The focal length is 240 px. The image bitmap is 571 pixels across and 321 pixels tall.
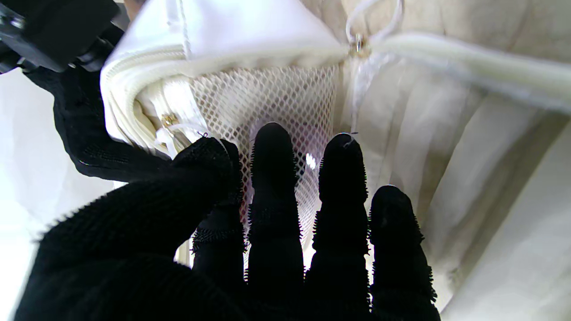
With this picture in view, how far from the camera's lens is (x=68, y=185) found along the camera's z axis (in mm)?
465

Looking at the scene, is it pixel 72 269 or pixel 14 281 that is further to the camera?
pixel 14 281

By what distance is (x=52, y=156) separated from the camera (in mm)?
462

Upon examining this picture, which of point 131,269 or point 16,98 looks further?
point 16,98

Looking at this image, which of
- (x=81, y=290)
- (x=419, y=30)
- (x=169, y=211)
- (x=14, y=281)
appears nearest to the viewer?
(x=81, y=290)

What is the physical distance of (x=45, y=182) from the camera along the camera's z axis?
1.478 ft

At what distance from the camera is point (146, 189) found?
0.210 ft

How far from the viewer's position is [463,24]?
91 millimetres

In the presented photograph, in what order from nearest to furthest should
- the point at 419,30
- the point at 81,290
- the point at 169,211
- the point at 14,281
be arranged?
1. the point at 81,290
2. the point at 169,211
3. the point at 419,30
4. the point at 14,281

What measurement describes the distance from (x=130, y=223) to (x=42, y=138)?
0.584 metres

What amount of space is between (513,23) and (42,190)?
640 millimetres

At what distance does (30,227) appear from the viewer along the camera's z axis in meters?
0.429

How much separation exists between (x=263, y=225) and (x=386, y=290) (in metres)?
0.055

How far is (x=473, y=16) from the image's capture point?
87 mm

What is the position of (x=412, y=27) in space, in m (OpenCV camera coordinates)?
(0.060, -0.063, 0.108)

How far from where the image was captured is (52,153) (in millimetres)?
462

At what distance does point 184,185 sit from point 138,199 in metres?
0.013

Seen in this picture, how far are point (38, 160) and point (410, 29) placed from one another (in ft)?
2.026

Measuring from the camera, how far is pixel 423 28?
0.104m

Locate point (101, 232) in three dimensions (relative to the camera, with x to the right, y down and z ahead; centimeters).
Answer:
(-3.9, 1.4, 5.3)

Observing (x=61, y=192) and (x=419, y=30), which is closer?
(x=419, y=30)

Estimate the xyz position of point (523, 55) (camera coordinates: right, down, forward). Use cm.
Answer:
(7.9, -3.6, 7.6)

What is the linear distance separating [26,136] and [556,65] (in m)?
0.673
